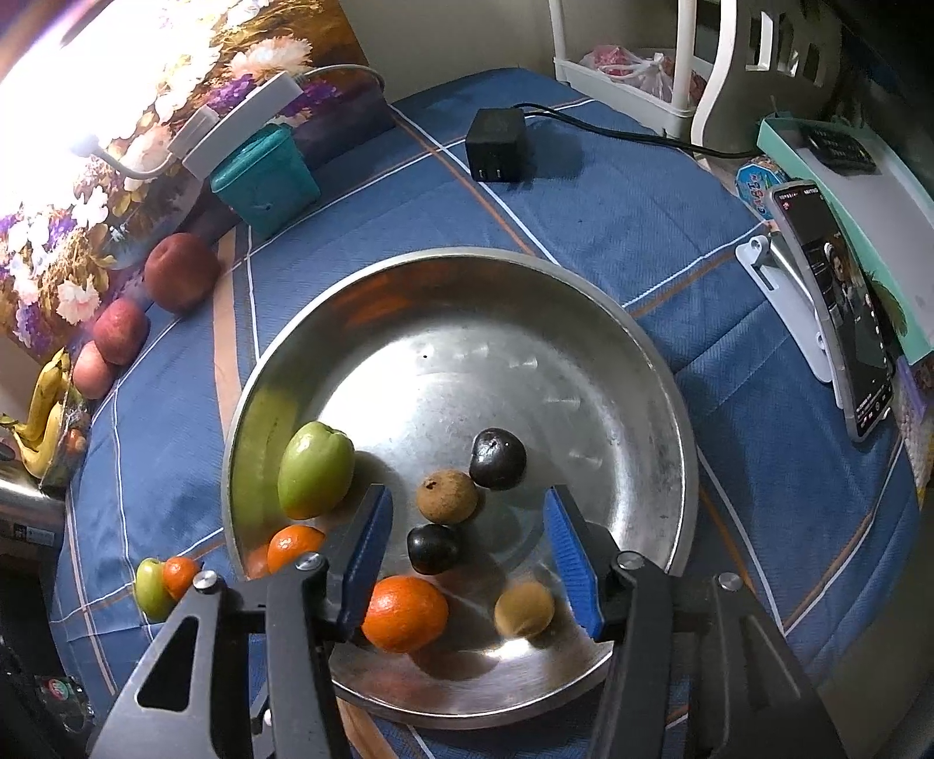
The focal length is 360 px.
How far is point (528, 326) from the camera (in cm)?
18.4
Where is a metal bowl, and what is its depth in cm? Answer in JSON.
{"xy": [429, 349], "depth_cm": 19.8}
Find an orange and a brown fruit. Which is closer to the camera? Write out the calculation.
Orange: pixel (407, 615), depth ≈ 12.4 cm
Brown fruit: pixel (445, 496), depth ≈ 14.8 cm
Comparison: 12.4 < 14.8
Answer: orange
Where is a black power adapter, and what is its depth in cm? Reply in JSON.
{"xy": [497, 140], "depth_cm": 19.9}
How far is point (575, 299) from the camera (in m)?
0.16
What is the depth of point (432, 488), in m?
0.15
